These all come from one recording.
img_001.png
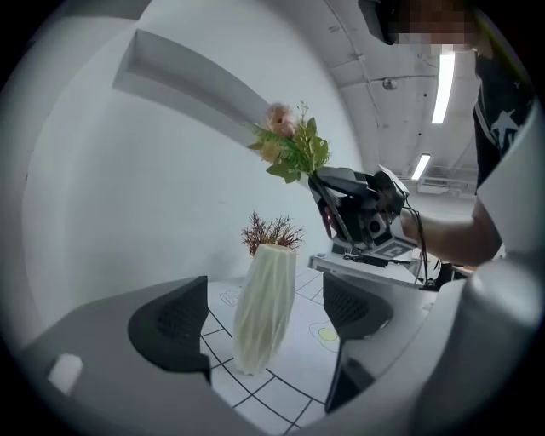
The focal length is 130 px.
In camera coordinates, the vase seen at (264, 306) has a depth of 5 inches.
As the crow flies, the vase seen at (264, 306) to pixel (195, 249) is 17 inches.
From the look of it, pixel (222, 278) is 21 inches from the camera.
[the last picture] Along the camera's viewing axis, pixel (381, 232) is 6 inches out.
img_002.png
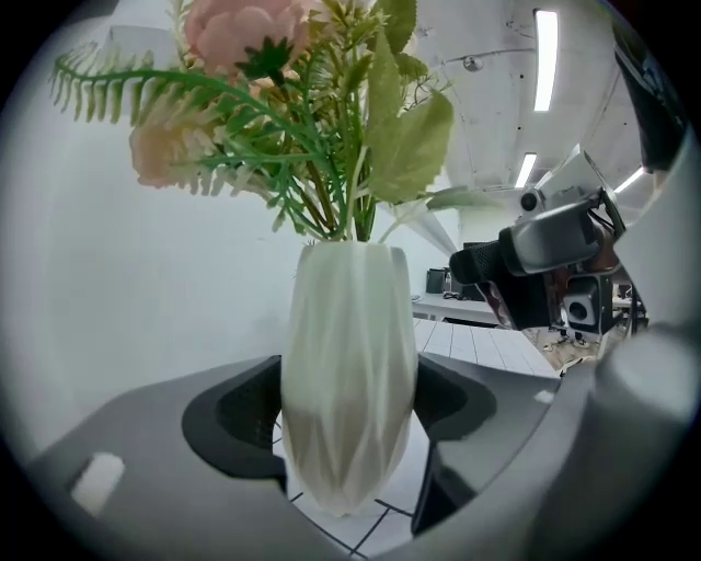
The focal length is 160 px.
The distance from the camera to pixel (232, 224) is 14 inches.
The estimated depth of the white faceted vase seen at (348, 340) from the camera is 3 inches.
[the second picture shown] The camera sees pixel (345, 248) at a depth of 3 inches.
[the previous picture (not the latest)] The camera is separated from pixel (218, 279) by 21 inches.
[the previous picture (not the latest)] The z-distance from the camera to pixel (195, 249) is 18 inches.
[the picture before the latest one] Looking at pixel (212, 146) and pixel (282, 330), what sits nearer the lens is pixel (282, 330).
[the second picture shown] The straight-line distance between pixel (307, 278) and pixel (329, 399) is 2 inches.
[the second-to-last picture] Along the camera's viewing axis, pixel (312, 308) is 13 inches out.
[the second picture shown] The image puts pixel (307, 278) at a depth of 3 inches.
